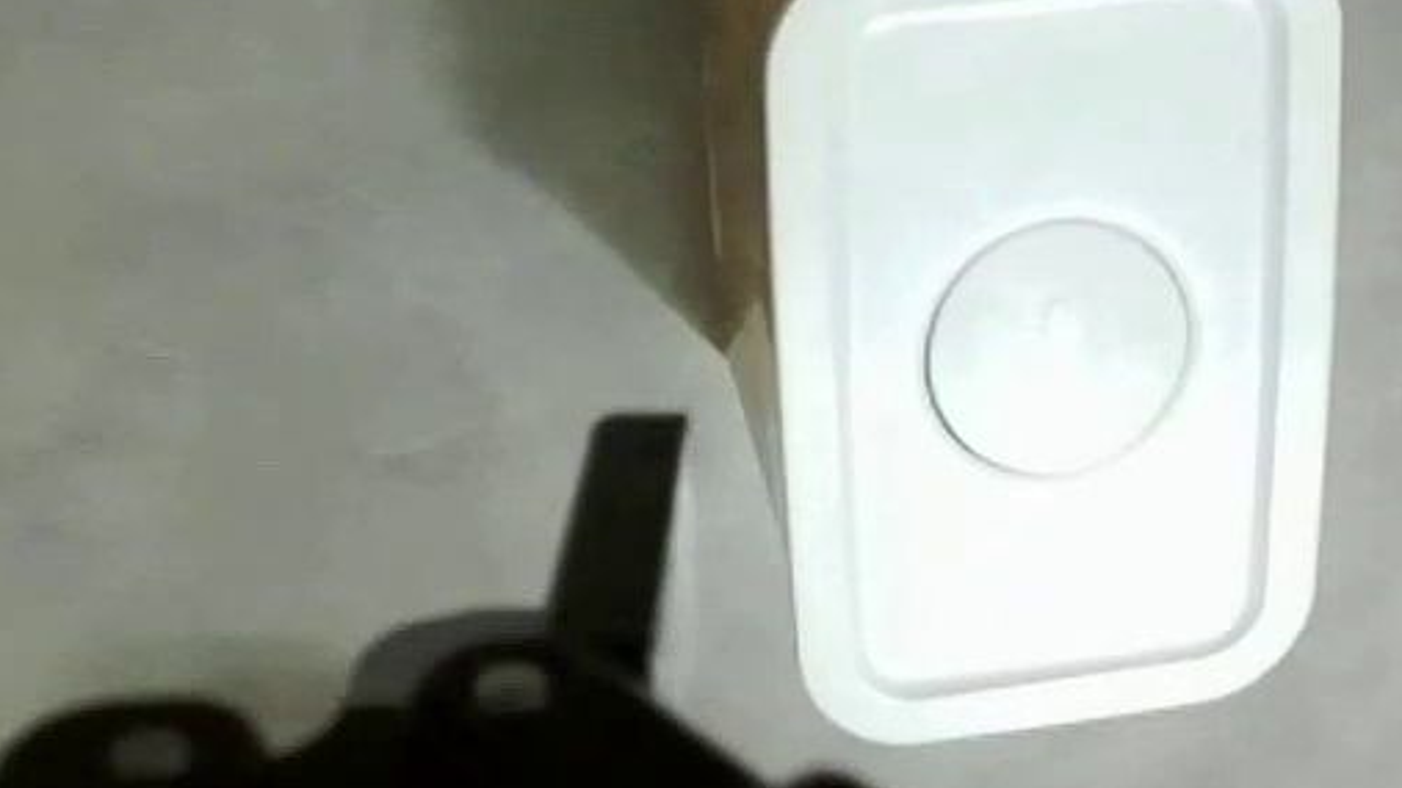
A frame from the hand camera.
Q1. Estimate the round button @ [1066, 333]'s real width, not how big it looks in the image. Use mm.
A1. 50 millimetres

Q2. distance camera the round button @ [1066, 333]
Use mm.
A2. 373 millimetres

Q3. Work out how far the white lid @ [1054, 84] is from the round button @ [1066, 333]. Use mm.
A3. 48 millimetres

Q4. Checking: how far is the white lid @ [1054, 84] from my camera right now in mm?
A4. 356 millimetres

